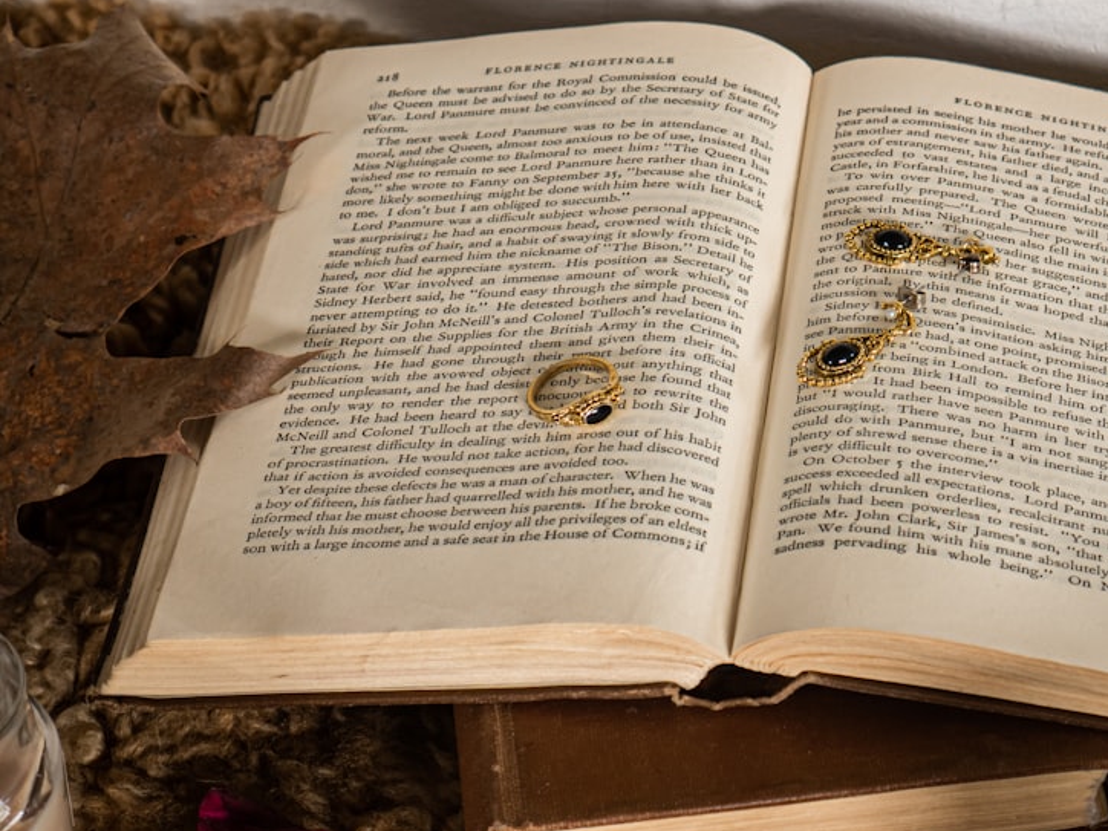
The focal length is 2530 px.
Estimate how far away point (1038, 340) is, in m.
0.545
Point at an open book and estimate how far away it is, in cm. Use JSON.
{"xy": [755, 492], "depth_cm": 52.9}
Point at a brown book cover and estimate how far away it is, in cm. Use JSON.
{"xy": [759, 791], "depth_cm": 51.0}
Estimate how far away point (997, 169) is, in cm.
57.5
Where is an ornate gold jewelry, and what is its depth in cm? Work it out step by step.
Pixel: (914, 247)
Endpoints: (845, 237), (998, 259)
Size in the image = √((998 − 845)² + (259 − 237)²) = 155 px
Physical size ≈ 3.4 cm
Distance = focal length × physical size / size in the image = 2530 × 3.4 / 155 = 55.5 cm
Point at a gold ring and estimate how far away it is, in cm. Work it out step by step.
Pixel: (583, 403)
Endpoints: (527, 401), (620, 387)
Size in the image = √((620 − 527)² + (401 − 387)²) = 94 px
Physical size ≈ 2.0 cm
Distance = focal length × physical size / size in the image = 2530 × 2.0 / 94 = 53.8 cm
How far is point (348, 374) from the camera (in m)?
0.545
